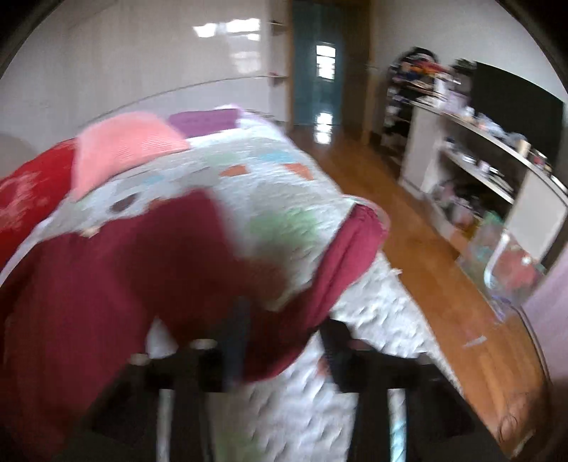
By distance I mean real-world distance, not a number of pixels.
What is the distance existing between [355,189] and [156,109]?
1.887 metres

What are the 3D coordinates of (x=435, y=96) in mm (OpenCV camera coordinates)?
(1174, -1120, 1046)

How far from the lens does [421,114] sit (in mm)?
1010

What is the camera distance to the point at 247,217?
0.314m

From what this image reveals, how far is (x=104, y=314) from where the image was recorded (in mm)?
185

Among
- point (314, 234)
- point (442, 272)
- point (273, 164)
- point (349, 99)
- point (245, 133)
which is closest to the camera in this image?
point (314, 234)

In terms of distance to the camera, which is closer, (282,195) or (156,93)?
(282,195)

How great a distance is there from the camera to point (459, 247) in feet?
3.083

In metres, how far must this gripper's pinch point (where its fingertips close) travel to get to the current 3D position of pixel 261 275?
0.113

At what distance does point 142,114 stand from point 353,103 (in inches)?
98.12

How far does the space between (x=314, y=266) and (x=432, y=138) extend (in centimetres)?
134.5

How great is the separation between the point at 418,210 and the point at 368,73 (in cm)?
158.3

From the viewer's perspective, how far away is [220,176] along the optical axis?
416 mm

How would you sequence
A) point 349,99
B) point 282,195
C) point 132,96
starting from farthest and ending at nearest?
point 349,99 → point 132,96 → point 282,195

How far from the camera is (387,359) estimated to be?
0.213 ft

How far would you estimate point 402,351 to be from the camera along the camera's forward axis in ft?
0.575

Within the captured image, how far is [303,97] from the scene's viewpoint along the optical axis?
97.60 inches

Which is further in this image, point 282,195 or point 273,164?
point 273,164

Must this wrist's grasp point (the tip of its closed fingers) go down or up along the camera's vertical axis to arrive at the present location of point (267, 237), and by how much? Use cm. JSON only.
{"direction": "up", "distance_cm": 4.7}

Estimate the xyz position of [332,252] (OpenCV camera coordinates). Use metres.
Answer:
(0.024, 0.003, 0.100)

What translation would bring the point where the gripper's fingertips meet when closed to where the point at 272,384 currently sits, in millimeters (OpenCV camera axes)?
(-8, 81, 28)

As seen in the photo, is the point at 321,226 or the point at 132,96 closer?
the point at 321,226

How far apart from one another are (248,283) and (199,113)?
95.5 cm

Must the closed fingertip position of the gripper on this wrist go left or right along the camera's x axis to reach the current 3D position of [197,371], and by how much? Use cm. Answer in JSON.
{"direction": "left", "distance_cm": 2.8}

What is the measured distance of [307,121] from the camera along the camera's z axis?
8.975ft

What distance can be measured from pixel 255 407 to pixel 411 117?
6.808ft

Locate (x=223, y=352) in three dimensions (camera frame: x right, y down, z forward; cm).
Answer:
(-2.1, 3.9, 7.1)
